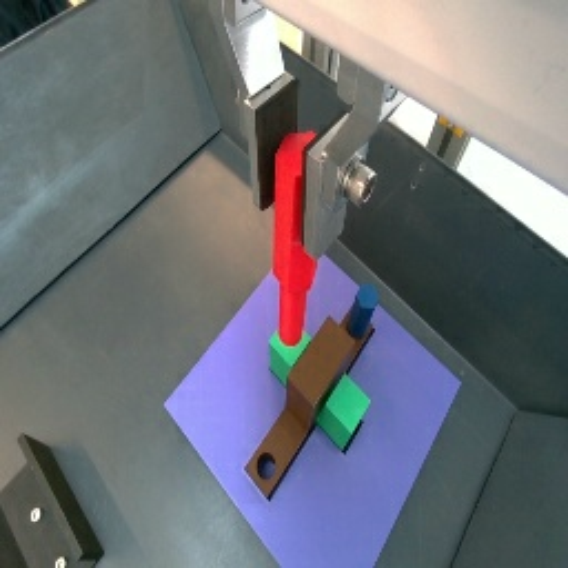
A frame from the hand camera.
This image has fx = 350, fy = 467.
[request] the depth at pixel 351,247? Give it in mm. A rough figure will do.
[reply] Approx. 514 mm.
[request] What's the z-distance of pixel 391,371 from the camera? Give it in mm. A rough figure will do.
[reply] Approx. 383 mm.
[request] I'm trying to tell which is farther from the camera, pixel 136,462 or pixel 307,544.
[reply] Pixel 136,462.
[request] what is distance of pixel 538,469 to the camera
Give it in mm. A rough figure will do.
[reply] Approx. 361 mm.
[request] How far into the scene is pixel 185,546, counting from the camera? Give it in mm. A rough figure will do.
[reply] Approx. 363 mm.
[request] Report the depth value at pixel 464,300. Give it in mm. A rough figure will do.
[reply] Approx. 414 mm.
